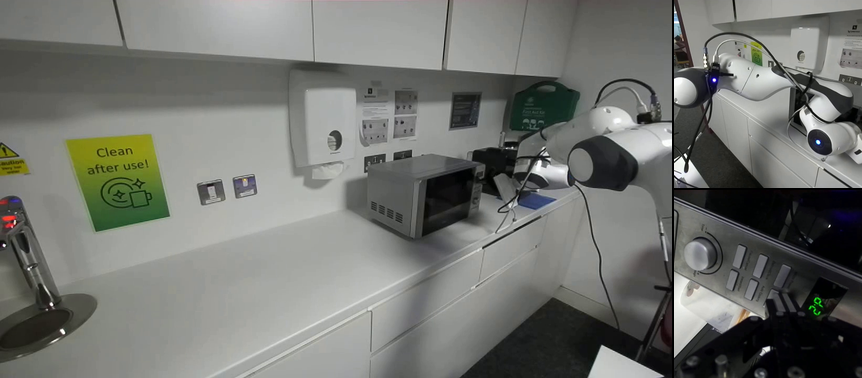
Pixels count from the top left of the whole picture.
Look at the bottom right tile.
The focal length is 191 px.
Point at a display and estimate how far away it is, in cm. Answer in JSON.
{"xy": [825, 296], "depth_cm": 16.8}
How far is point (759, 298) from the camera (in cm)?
19.6
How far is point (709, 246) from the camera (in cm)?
18.9
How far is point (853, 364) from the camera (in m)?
0.077
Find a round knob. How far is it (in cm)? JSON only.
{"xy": [698, 255], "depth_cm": 19.1}
